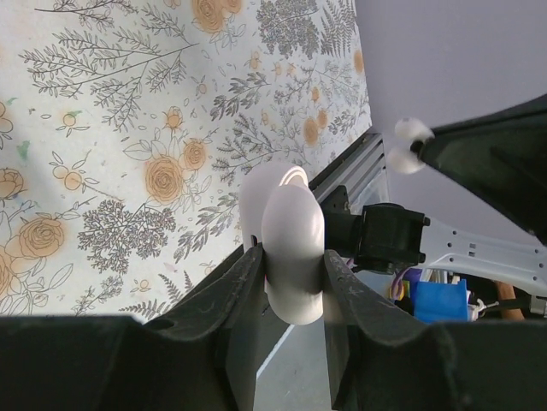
How far apart, point to point, are the point at (426, 26) and the point at (465, 268), in cm?
42.3
Checking: how far is the point at (192, 208) from my camera right now, in cm?
35.6
please estimate depth for the point at (292, 144)
(in cm)
48.9
Measure the straight-line distance from the point at (292, 144) to the point at (26, 128). (in cm)
31.0
closer one? the point at (287, 378) / the point at (426, 26)
point at (287, 378)
The point at (382, 121) or the point at (26, 128), which one's closer?
point at (26, 128)
What is the depth value of the point at (465, 268), in cm?
43.8
